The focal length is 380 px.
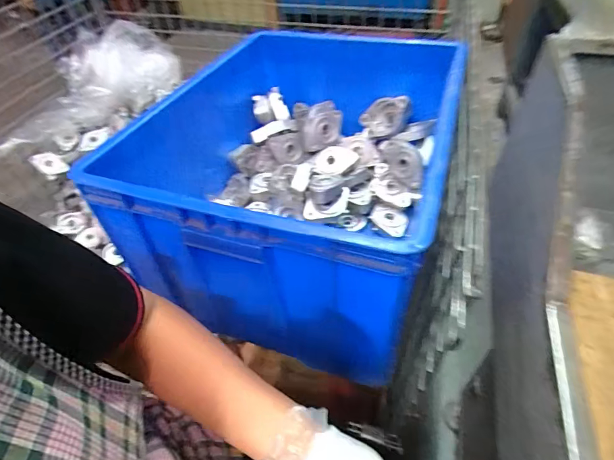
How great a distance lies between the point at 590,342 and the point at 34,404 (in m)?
0.400

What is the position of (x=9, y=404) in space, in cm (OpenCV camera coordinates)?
(-14.7, 8.6, 18.9)

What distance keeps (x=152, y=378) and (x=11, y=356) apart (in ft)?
0.550

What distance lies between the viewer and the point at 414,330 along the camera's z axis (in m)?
0.429

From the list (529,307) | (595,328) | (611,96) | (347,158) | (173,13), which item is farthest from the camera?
(173,13)

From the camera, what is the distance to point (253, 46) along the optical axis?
2.596 ft

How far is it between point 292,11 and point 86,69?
662 millimetres

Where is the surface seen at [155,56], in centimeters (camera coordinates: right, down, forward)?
(-49.4, -56.4, 124.4)

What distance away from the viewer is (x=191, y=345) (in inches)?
14.30

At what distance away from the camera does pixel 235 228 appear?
1.329 feet

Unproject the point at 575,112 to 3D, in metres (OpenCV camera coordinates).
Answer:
(0.250, -0.109, 0.354)

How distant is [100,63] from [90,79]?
6.1 cm

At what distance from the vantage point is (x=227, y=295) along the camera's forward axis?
0.516 meters

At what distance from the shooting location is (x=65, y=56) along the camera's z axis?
1163 mm

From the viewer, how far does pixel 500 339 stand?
434 millimetres

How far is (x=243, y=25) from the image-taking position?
3.962 feet

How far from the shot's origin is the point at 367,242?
1.102 feet

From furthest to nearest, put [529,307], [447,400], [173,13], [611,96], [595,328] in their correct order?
[173,13]
[447,400]
[611,96]
[529,307]
[595,328]

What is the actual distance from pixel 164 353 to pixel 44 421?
5.88 inches

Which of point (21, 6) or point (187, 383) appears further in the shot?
point (21, 6)

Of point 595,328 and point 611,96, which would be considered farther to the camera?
point 611,96

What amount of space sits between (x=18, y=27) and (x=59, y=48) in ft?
0.378

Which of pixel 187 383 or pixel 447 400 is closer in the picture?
pixel 187 383
